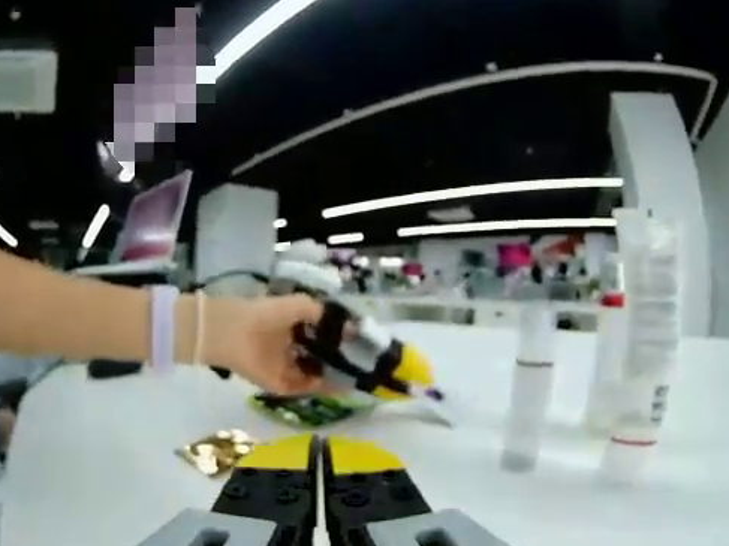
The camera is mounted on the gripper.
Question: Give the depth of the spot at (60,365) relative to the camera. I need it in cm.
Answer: 33.9

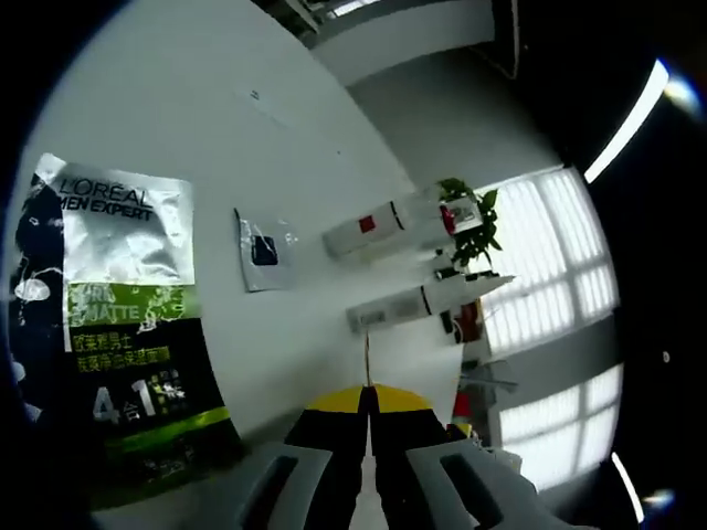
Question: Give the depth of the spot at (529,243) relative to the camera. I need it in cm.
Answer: 153.9

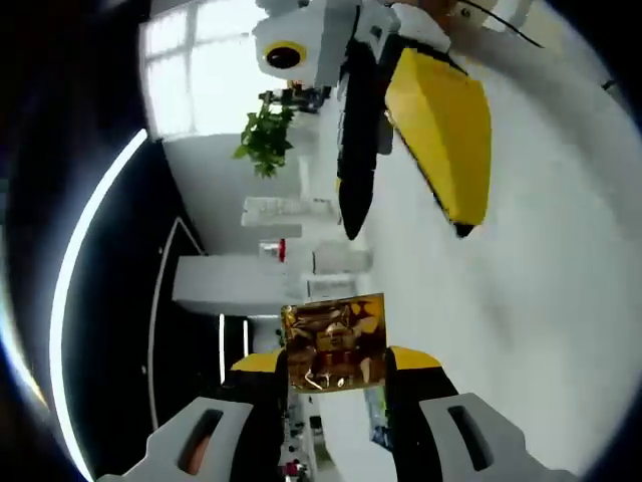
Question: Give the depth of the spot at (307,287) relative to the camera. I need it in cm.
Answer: 35.3

